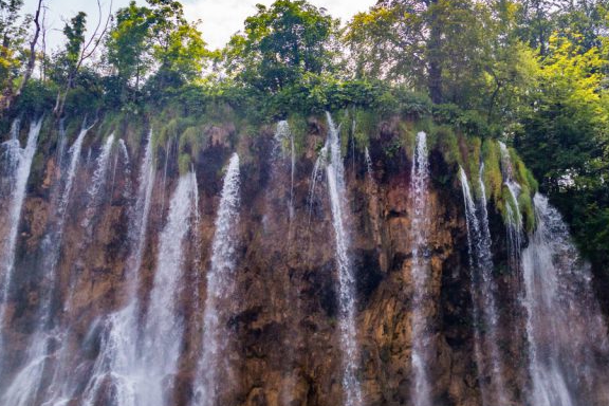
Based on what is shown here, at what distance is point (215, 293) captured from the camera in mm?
20232

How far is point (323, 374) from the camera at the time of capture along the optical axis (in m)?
18.4

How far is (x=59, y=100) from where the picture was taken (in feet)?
85.1

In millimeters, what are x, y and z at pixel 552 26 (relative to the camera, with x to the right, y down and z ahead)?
(15433, -11013, 34285)

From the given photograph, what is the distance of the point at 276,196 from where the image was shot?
2154 cm

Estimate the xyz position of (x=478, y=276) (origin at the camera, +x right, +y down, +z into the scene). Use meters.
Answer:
(6.17, 2.60, 19.49)

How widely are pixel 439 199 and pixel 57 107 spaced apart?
16.2 meters

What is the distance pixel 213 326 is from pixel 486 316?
9.39 metres

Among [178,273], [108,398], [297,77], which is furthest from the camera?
[297,77]

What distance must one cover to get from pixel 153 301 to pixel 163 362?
2278 millimetres

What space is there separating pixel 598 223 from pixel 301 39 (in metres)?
15.1

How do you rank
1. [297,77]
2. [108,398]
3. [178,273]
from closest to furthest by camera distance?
1. [108,398]
2. [178,273]
3. [297,77]

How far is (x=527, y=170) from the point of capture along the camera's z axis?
22.0 m

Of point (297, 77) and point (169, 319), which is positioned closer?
point (169, 319)

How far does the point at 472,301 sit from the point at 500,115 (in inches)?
396

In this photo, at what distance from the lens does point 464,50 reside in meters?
23.6

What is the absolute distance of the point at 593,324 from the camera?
65.7 ft

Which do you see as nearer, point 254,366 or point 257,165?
point 254,366

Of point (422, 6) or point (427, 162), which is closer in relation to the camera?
point (427, 162)

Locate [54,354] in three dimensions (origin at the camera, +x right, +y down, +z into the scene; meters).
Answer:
(-8.22, 5.13, 20.53)

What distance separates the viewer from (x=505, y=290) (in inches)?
774

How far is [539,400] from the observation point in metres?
18.1

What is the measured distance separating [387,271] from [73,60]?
17650 millimetres
